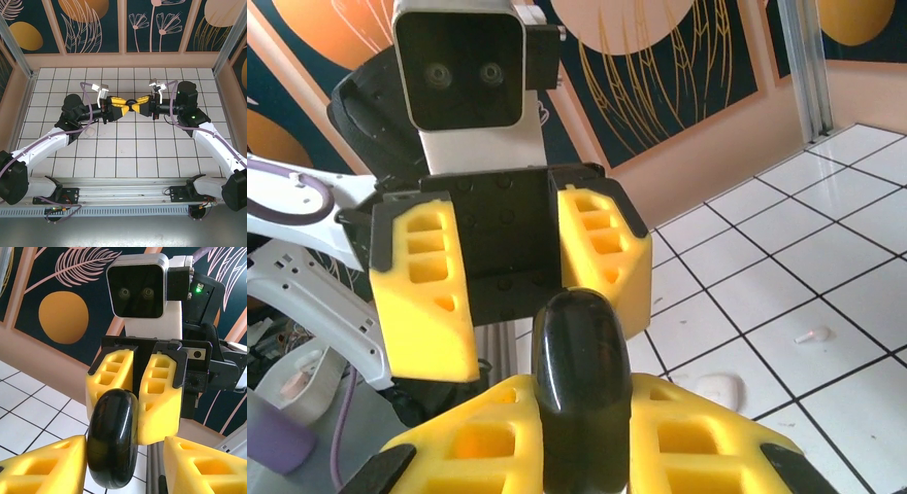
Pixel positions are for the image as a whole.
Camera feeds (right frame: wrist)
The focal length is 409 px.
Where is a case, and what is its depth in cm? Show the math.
Pixel: (575, 339)
Endpoints: (536, 397), (632, 387)
Apparent size = √((632 − 536)² + (397 − 387)²) = 97 px
True size ≈ 1.8 cm
Distance from the camera = focal length × true size ÷ apparent size = 409 × 1.8 ÷ 97 = 7.6 cm
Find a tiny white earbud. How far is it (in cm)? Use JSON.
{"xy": [813, 335], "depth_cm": 43.8}
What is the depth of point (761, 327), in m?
0.48
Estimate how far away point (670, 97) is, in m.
0.73
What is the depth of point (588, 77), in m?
0.69
